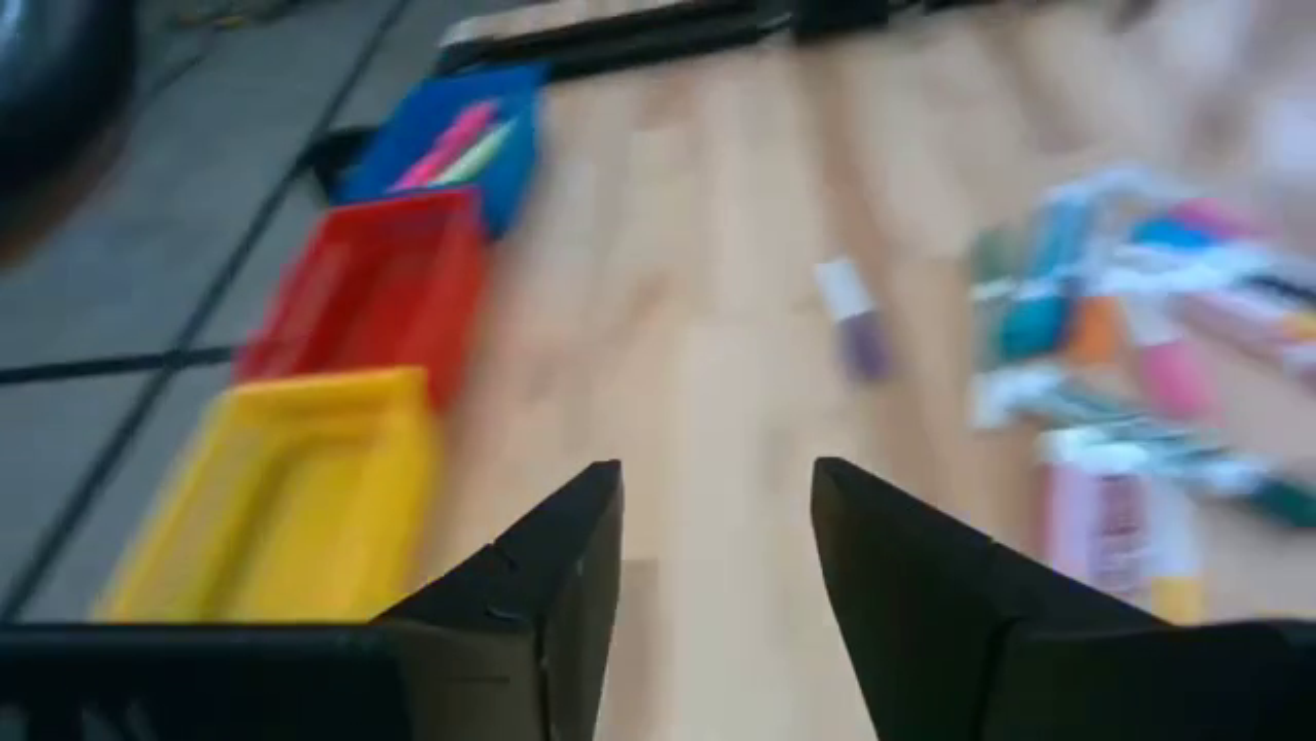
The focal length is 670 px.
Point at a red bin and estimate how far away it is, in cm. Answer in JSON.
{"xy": [377, 299], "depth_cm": 46.6}
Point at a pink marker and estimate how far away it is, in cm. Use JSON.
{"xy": [1173, 373], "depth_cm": 29.9}
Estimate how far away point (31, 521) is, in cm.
160.2
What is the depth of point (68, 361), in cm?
199.9
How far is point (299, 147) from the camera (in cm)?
259.5
